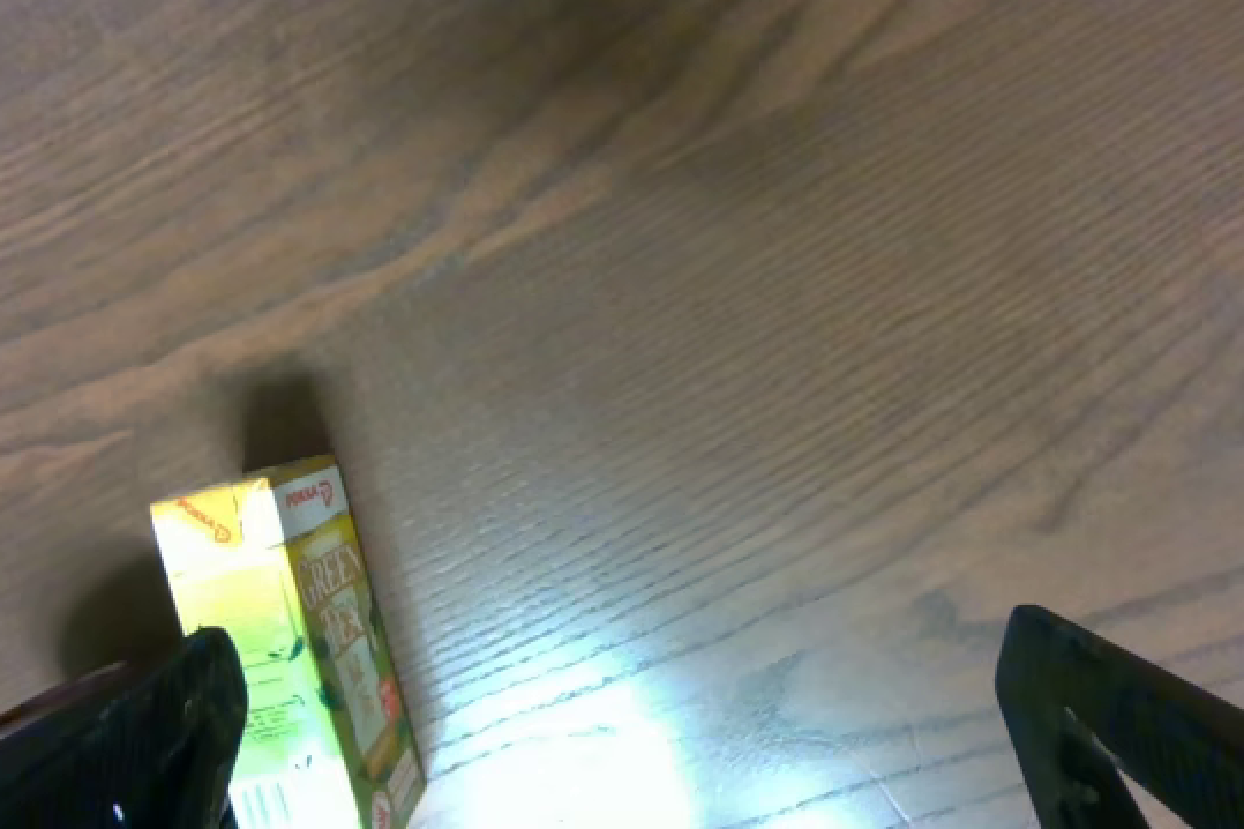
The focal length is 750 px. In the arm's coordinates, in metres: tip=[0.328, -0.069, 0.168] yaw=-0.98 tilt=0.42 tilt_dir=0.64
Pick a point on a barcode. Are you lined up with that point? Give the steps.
Barcode: at (266, 790)
Going straight down, the gripper lands at: (619, 502)
Error right in the picture ≈ -0.107 m
Error up in the picture ≈ -0.082 m
Picture right, in the arm's axes = (cos(yaw), sin(yaw)) = (cos(-0.98), sin(-0.98)) = (0.557, -0.830)
Picture up, in the arm's axes = (-sin(yaw), cos(yaw)) = (0.830, 0.557)
Move = error right · picture right + error up · picture up = -0.107 · (0.557, -0.830) + (-0.082) · (0.830, 0.557) = (-0.128, 0.043) m
New position = tip + move = (0.328, -0.069) + (-0.128, 0.043) = (0.200, -0.026) m
Length of the move = √((-0.128)² + 0.043²) = 0.135 m
Lined up (within 0.02 m)? 0.135 ≥ 0.02, so no
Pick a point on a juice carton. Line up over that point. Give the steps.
Juice carton: at (259, 543)
Going straight down, the gripper lands at: (619, 502)
Error right in the picture ≈ -0.106 m
Error up in the picture ≈ -0.006 m
Picture right, in the arm's axes = (cos(yaw), sin(yaw)) = (cos(-0.98), sin(-0.98)) = (0.557, -0.830)
Picture up, in the arm's axes = (-sin(yaw), cos(yaw)) = (0.830, 0.557)
Move = error right · picture right + error up · picture up = -0.106 · (0.557, -0.830) + (-0.006) · (0.830, 0.557) = (-0.064, 0.085) m
New position = tip + move = (0.328, -0.069) + (-0.064, 0.085) = (0.264, 0.016) m
Length of the move = √((-0.064)² + 0.085²) = 0.106 m
Already lined up (within 0.02 m)? 0.106 ≥ 0.02, so no
